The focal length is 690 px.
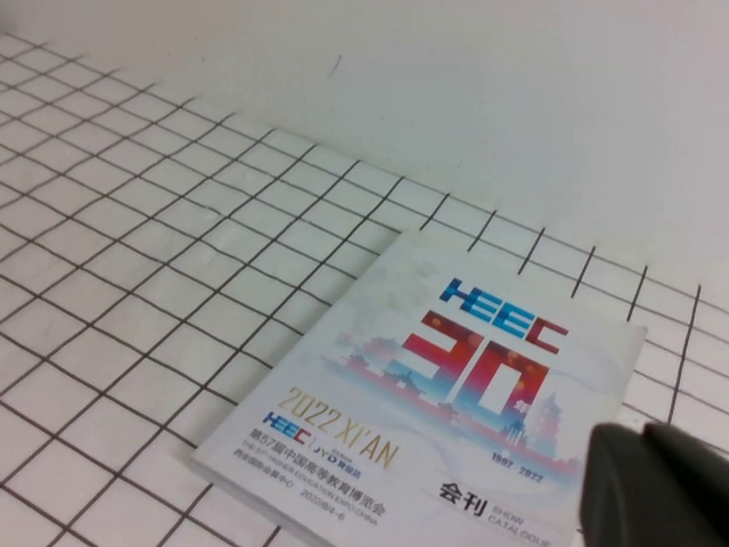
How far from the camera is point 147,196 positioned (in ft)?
1.994

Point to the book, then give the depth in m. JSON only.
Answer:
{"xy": [433, 421], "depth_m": 0.460}

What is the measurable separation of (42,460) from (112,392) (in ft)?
0.195

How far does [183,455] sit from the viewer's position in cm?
42.7

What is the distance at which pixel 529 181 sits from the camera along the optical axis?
635 millimetres

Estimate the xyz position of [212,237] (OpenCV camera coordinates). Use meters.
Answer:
(-0.126, -0.043, 0.581)

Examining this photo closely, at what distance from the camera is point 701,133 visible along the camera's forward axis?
0.544 meters

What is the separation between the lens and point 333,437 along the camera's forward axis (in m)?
0.439

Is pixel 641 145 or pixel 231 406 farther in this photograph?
pixel 641 145

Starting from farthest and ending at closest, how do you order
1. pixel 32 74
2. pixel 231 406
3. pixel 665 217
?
pixel 32 74, pixel 665 217, pixel 231 406

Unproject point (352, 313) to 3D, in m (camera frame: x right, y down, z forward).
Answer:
(-0.008, 0.019, 0.523)

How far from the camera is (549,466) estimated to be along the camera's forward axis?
0.448m

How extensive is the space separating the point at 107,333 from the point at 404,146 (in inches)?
13.06

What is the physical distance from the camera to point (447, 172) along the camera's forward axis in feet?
2.190

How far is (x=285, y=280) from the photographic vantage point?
1.819ft

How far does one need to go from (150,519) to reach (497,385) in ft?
0.802

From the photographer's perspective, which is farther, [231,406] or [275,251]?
[275,251]

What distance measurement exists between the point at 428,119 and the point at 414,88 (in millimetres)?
31
